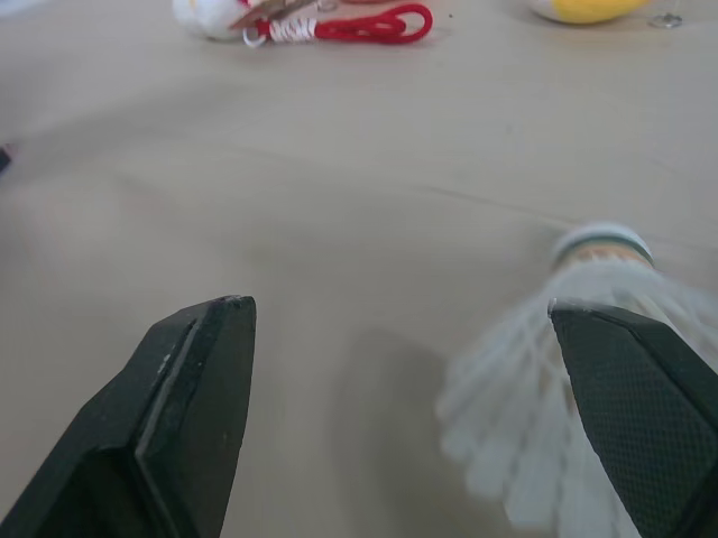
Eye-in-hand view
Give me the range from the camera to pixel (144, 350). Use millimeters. 68 millimeters.
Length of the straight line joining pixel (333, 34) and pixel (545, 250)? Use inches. 9.4 inches.
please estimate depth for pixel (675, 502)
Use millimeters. 62 millimeters.
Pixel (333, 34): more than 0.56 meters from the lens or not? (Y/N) N.
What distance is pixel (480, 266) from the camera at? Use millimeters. 142 millimeters.
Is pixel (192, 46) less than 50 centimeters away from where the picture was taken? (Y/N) Y.
